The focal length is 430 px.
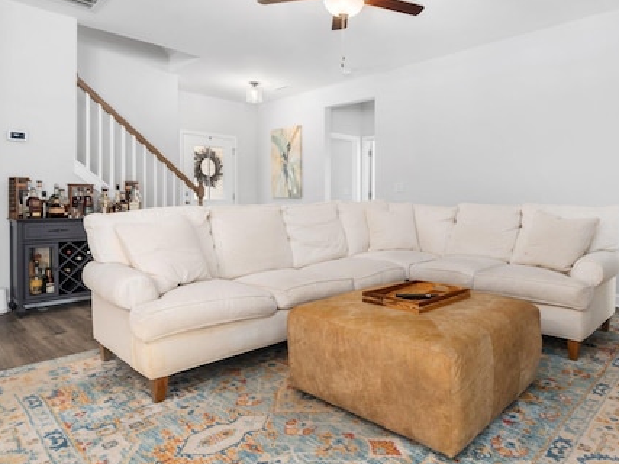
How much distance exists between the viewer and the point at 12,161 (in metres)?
4.05

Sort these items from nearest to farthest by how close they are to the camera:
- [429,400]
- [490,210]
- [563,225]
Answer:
[429,400] → [563,225] → [490,210]

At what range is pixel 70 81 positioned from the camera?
4245 millimetres

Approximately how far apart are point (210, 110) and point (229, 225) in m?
4.87

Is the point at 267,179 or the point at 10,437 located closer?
the point at 10,437

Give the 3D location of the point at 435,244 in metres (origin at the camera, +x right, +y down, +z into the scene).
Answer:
(1.15, 0.11, 3.81)

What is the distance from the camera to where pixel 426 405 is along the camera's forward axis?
1590 millimetres

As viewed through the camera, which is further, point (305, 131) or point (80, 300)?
point (305, 131)

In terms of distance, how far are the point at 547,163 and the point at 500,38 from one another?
1412 mm

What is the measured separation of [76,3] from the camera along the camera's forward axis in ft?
12.6

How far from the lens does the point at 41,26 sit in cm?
407

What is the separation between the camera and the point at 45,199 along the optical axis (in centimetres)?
413

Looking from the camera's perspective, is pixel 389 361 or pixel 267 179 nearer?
pixel 389 361

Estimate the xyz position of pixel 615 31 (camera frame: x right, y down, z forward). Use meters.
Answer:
(2.71, -1.78, 3.41)

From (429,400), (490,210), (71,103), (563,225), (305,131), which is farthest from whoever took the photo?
(305,131)

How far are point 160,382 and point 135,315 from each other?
0.34 metres

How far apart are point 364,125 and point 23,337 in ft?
19.1

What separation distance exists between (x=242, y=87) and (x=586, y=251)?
5.31 meters

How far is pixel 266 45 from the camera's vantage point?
15.5ft

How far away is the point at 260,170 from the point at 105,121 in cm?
317

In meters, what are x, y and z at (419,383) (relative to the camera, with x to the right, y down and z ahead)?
(0.42, 0.56, 1.60)

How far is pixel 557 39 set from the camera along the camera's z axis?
379 cm

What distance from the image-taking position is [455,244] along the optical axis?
11.7ft
